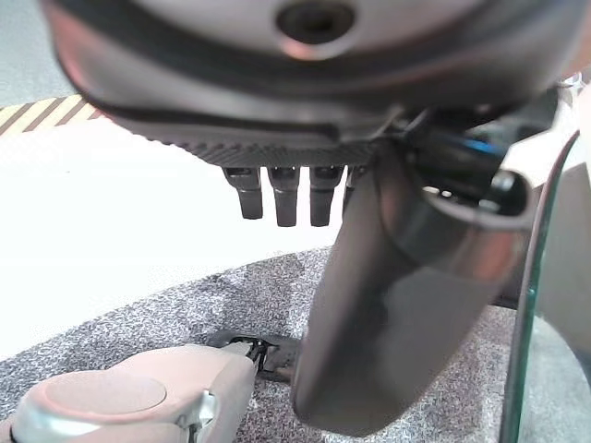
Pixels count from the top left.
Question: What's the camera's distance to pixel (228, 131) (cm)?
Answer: Around 5.8cm

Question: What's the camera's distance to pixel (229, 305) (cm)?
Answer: Around 47.2cm

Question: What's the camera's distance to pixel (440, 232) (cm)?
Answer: Around 4.8cm

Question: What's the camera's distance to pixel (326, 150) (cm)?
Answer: Around 6.8cm

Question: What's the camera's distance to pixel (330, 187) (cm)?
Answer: Around 15.3cm

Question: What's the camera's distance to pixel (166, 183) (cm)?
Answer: Around 53.0cm

